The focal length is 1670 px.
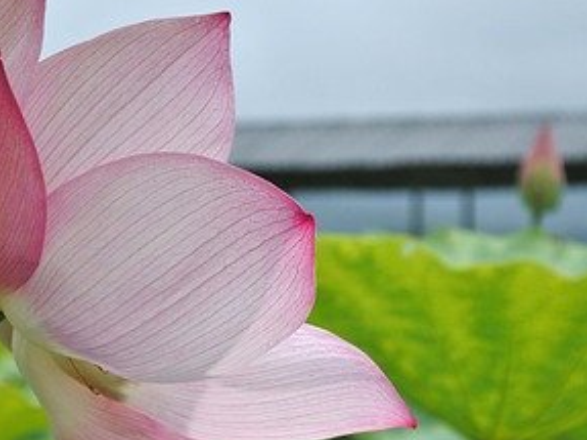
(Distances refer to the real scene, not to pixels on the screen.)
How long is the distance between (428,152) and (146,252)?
36.5 ft

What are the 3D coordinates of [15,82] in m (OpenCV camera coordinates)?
(-0.06, -0.03, 0.38)

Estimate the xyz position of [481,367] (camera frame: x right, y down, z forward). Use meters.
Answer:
(0.14, 0.11, 1.21)

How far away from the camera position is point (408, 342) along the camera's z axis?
1.25 metres

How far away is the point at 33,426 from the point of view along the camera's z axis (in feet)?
4.90

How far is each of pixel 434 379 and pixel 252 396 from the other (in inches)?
34.5

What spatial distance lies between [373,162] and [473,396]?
33.9ft

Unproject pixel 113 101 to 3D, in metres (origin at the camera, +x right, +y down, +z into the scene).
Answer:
(-0.04, -0.03, 0.38)

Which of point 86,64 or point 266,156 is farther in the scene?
point 266,156

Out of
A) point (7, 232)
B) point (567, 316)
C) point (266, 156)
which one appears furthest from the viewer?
point (266, 156)

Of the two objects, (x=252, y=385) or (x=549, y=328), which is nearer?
(x=252, y=385)

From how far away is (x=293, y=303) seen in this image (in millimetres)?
373

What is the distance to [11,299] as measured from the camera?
37 cm

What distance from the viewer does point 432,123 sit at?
40.3 ft

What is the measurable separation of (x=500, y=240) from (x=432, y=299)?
0.72 metres

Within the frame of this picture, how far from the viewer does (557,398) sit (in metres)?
1.21

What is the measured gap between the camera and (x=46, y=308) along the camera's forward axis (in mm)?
367

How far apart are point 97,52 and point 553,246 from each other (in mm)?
1619

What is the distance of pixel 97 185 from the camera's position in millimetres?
366

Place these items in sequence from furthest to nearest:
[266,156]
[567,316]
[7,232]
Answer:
[266,156] → [567,316] → [7,232]

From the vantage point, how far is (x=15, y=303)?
0.37 metres
